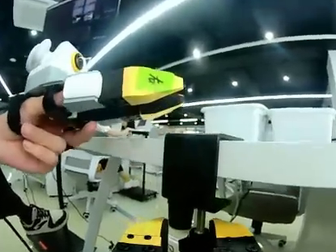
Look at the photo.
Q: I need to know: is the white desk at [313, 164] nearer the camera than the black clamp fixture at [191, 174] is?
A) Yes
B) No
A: A) Yes
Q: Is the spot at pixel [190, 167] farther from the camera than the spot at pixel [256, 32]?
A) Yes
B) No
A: B) No
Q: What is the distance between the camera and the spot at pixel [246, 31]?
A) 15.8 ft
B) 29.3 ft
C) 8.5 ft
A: C) 8.5 ft
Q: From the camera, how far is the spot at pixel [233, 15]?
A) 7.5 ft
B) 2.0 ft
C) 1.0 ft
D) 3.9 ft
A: A) 7.5 ft
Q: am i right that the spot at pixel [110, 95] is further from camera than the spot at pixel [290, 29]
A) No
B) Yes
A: A) No
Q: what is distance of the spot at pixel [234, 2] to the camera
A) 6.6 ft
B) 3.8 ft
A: A) 6.6 ft
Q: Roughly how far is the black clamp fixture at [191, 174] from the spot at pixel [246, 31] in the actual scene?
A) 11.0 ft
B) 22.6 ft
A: A) 11.0 ft
